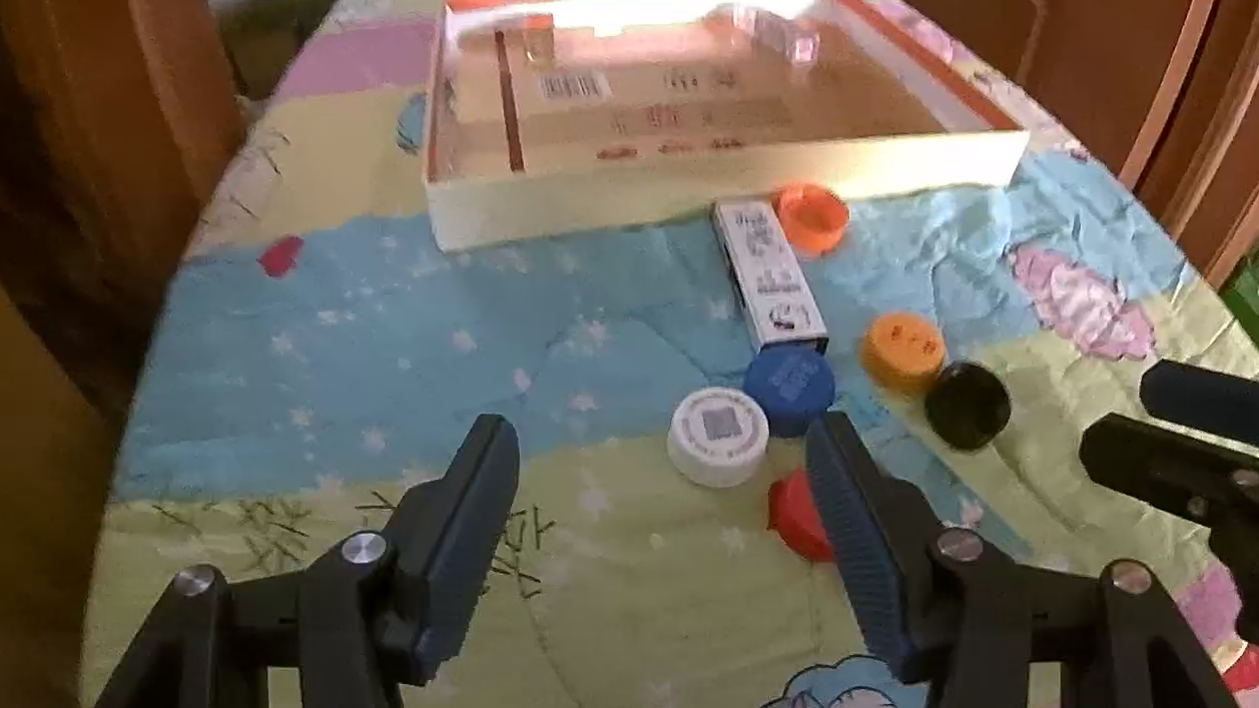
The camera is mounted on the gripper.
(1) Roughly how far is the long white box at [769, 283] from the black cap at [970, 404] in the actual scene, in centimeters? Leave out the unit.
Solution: 8.5
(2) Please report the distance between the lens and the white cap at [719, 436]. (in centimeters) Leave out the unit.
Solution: 17.5
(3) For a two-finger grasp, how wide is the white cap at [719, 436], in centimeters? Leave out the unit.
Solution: 2.9
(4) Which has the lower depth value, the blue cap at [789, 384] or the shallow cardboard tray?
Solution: blue cap
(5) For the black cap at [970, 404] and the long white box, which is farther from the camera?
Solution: long white box
